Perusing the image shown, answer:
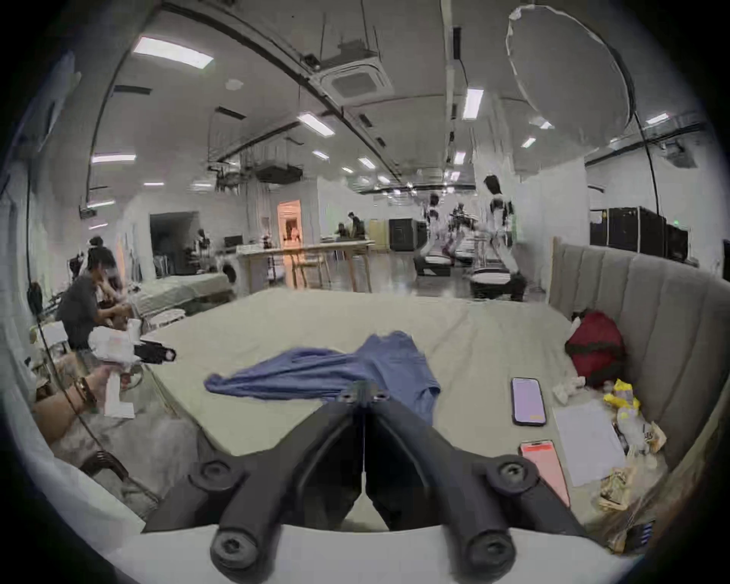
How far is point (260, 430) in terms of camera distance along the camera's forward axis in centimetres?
36.1

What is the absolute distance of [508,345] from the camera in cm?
61.9

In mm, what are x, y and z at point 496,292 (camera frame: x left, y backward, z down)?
(-1542, -2233, 3)

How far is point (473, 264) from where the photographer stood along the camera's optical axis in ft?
15.127

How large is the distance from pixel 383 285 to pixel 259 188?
22.670 ft

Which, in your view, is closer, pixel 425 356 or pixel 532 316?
pixel 425 356

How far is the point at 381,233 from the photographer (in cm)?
826.5

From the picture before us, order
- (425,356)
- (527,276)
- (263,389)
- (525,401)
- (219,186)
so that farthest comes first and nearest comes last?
(219,186), (527,276), (425,356), (263,389), (525,401)

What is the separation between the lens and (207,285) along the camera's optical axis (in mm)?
1865

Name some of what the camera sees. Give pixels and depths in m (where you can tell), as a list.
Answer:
- dark phone (527, 402): 0.360 m
- pink phone (546, 470)

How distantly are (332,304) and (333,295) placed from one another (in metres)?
0.194

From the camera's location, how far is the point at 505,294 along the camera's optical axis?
218.4 centimetres

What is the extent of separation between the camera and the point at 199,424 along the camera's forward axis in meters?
0.342

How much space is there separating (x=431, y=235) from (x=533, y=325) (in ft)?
11.072

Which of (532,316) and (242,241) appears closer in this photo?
(532,316)

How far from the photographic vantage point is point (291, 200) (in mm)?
7404

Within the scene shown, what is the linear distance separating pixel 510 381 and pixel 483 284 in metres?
2.140

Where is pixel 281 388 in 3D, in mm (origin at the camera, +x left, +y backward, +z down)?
(217, -497, 248)
